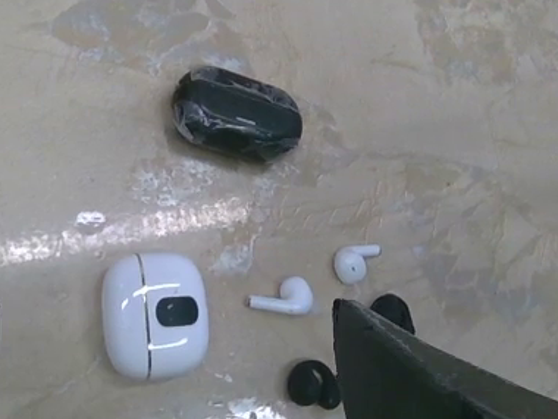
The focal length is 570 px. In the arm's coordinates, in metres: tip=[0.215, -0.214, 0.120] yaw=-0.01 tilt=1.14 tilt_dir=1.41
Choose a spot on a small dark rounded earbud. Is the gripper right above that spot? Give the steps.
Small dark rounded earbud: at (310, 384)
Spot straight below the gripper: (92, 340)
Offset right in the image ≈ 0.101 m
Offset up in the image ≈ -0.018 m
Image right, in the arm's axes = (cos(yaw), sin(yaw)) = (cos(-0.01), sin(-0.01)) = (1.000, -0.010)
Image up, in the arm's axes = (-sin(yaw), cos(yaw)) = (0.010, 1.000)
Move = offset right × image right + offset up × image up = 0.101 × (1.000, -0.010) + (-0.018) × (0.010, 1.000) = (0.101, -0.019) m
Target = tip + move = (0.215, -0.214) + (0.101, -0.019) = (0.316, -0.233) m
Length of the move = √(0.101² + (-0.019)²) = 0.103 m
Lined up (within 0.02 m)? 0.103 ≥ 0.02, so no
